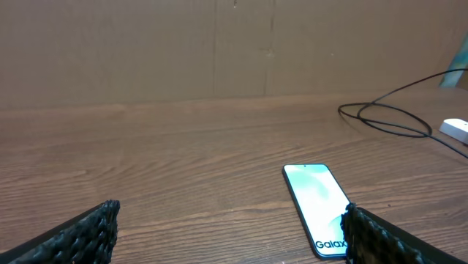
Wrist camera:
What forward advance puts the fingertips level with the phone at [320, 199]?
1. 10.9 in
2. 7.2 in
2
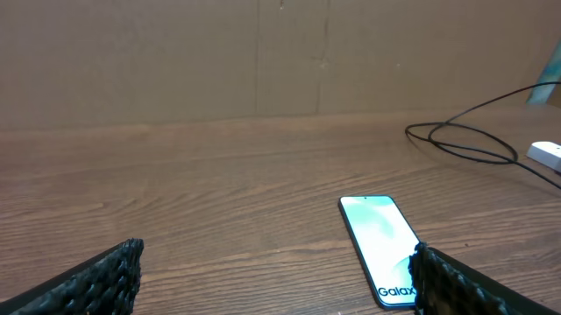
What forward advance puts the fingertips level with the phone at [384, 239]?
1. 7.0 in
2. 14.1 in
1
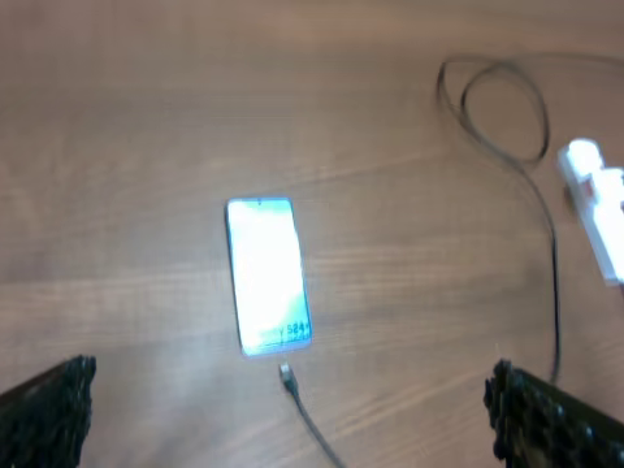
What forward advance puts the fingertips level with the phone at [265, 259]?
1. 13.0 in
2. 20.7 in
1
